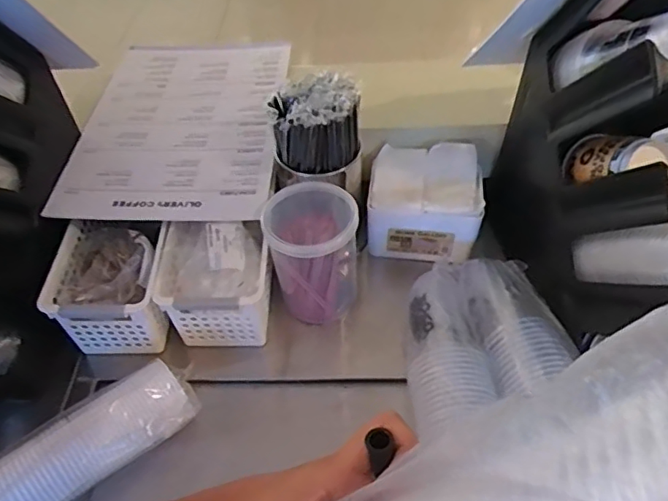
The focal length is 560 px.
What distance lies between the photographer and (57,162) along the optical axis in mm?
708

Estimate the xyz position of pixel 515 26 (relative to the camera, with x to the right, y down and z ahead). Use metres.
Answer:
(0.213, -0.262, 0.666)

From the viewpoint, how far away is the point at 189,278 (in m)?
0.691

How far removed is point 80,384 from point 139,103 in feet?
1.409

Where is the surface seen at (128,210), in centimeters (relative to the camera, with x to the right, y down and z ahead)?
(-26.7, -5.1, 71.9)

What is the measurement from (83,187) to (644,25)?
2.189ft

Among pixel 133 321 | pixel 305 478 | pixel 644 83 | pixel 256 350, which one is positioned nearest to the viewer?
pixel 305 478

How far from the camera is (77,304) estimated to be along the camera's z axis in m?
0.661

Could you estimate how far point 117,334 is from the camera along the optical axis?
0.696 meters

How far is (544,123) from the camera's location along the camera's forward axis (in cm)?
69.3

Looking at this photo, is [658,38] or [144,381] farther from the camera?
[144,381]

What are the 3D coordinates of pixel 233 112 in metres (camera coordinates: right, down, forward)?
(-0.150, -0.206, 0.831)

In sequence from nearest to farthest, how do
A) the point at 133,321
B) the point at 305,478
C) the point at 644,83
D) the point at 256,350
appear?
the point at 305,478, the point at 644,83, the point at 133,321, the point at 256,350

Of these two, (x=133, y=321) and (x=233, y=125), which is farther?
(x=233, y=125)

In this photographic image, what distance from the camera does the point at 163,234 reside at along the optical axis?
2.329 feet

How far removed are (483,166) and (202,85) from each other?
0.451 meters

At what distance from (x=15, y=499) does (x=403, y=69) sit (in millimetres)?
759

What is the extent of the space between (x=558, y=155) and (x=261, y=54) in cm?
50.9

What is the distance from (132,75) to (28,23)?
0.156 metres

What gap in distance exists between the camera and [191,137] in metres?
0.797

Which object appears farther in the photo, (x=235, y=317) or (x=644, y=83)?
(x=235, y=317)

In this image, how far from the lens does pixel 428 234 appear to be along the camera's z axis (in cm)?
80.8

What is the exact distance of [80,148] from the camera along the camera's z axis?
0.770 metres
